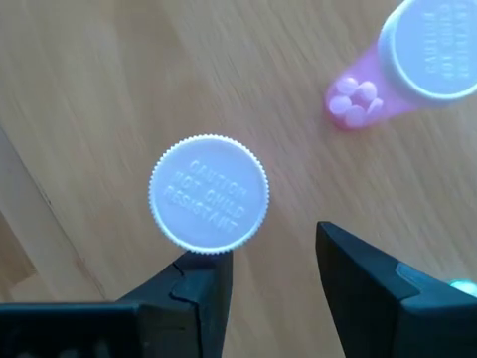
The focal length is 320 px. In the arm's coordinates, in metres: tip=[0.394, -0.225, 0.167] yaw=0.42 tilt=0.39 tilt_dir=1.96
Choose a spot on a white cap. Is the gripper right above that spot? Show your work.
White cap: at (208, 182)
Spot straight below the gripper: (274, 226)
Offset right in the picture ~ -0.020 m
Offset up in the picture ~ 0.017 m
Picture right, in the arm's axes = (cos(yaw), sin(yaw)) = (cos(0.42), sin(0.42)) = (0.913, 0.408)
Picture up, in the arm's axes = (-sin(yaw), cos(yaw)) = (-0.408, 0.913)
Move = offset right * picture right + offset up * picture up = -0.020 * (0.913, 0.408) + 0.017 * (-0.408, 0.913) = (-0.025, 0.007) m
Goal = tip + move = (0.394, -0.225) + (-0.025, 0.007) = (0.369, -0.218) m
Length of the move = sqrt((-0.025)**2 + 0.007**2) = 0.026 m
Lined up (within 0.02 m)? 0.026 >= 0.02, so no
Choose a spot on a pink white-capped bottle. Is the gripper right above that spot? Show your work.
Pink white-capped bottle: at (431, 60)
Spot straight below the gripper: (274, 226)
Offset right in the picture ~ 0.029 m
Offset up in the picture ~ 0.043 m
Picture right, in the arm's axes = (cos(yaw), sin(yaw)) = (cos(0.42), sin(0.42)) = (0.913, 0.408)
Picture up, in the arm's axes = (-sin(yaw), cos(yaw)) = (-0.408, 0.913)
Move = offset right * picture right + offset up * picture up = 0.029 * (0.913, 0.408) + 0.043 * (-0.408, 0.913) = (0.009, 0.051) m
Goal = tip + move = (0.394, -0.225) + (0.009, 0.051) = (0.403, -0.174) m
Length of the move = sqrt(0.009**2 + 0.051**2) = 0.052 m
Lined up (within 0.02 m)? 0.052 >= 0.02, so no
